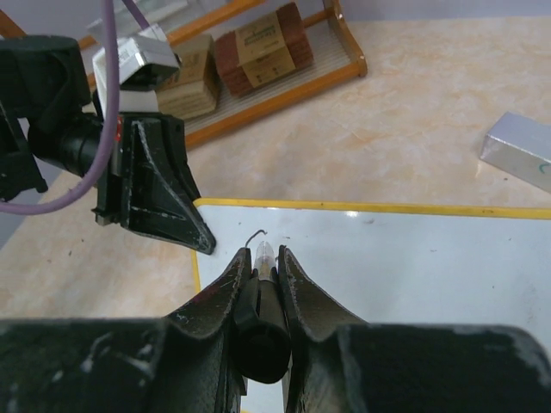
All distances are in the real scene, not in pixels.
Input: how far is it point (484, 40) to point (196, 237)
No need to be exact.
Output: 19in
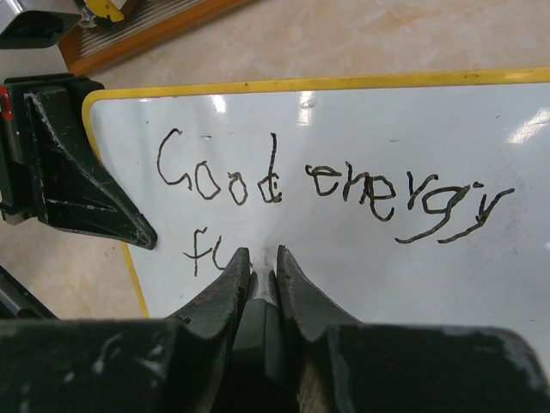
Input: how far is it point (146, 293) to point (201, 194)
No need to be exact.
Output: 5in
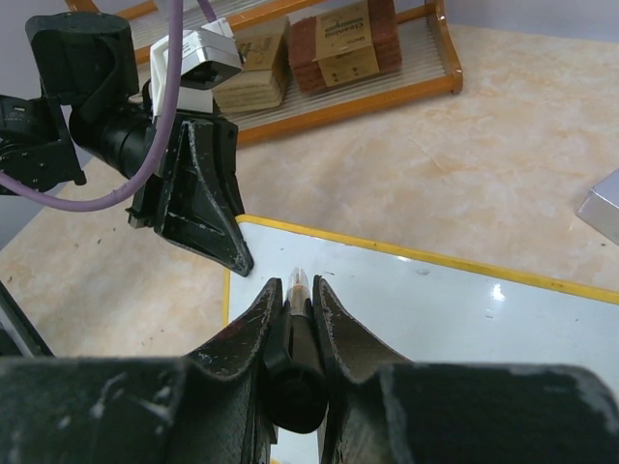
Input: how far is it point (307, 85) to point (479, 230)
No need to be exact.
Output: 12in
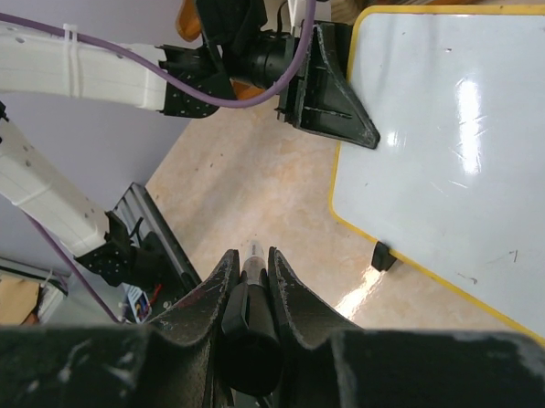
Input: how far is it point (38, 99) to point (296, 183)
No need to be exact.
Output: 21in
